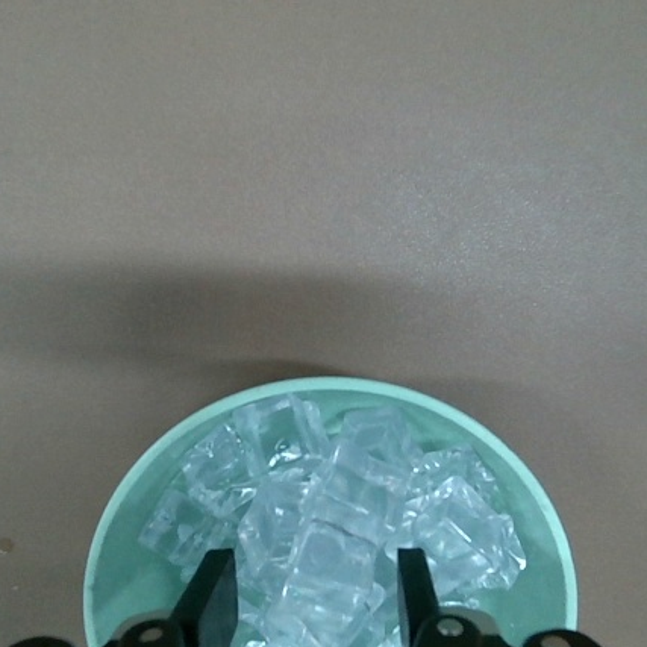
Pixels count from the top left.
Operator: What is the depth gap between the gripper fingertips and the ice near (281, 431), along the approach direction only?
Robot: About 0.5 in.
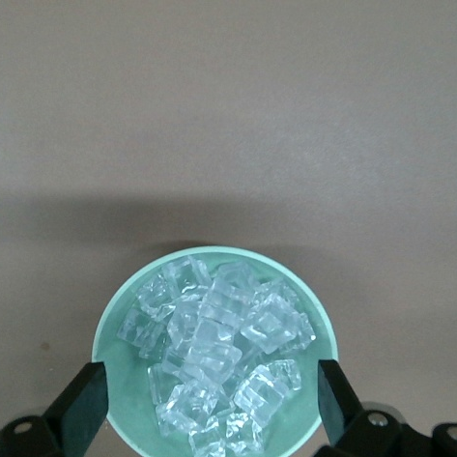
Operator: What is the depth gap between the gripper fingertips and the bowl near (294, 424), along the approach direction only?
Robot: About 1.8 in.
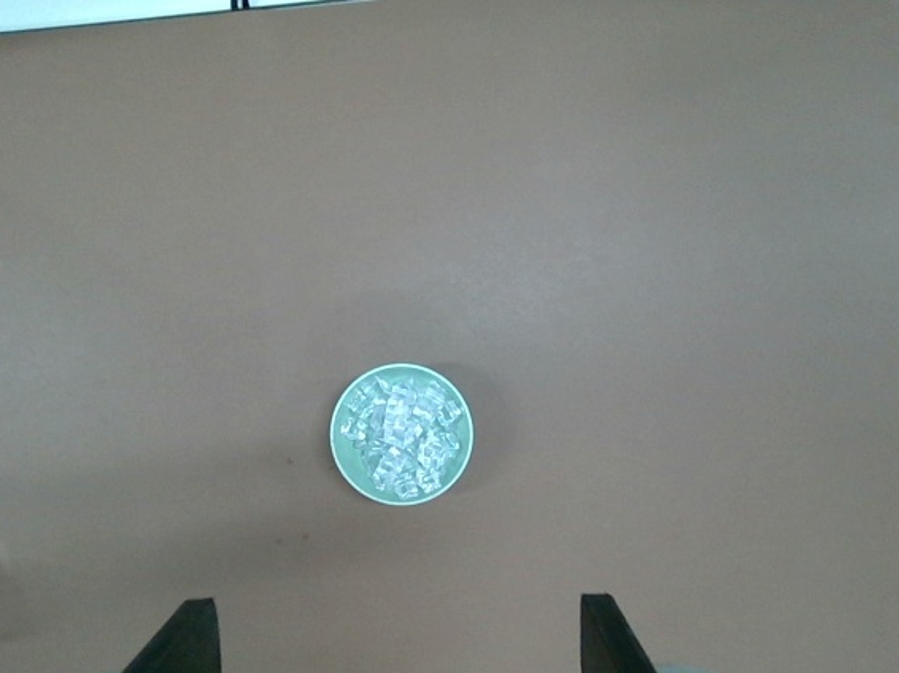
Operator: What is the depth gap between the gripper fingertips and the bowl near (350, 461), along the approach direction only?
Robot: About 16.7 in.
